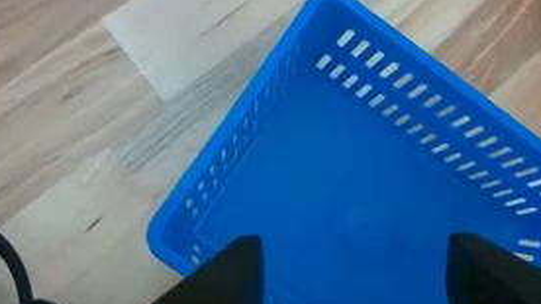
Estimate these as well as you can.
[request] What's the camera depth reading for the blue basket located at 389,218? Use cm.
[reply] 28.0cm or so.
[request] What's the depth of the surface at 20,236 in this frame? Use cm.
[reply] Roughly 25.1cm from the viewpoint.
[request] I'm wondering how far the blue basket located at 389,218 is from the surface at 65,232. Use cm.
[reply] Approximately 13.6cm.
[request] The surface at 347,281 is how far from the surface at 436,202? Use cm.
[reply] It comes to 5.4cm.
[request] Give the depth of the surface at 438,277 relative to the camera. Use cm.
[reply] Depth: 28.2cm.
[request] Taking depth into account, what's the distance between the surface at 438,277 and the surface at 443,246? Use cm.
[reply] I get 1.4cm.
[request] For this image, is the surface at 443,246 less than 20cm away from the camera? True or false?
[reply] false
